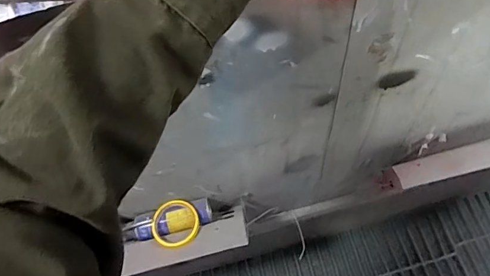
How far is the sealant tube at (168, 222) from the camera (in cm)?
85.5
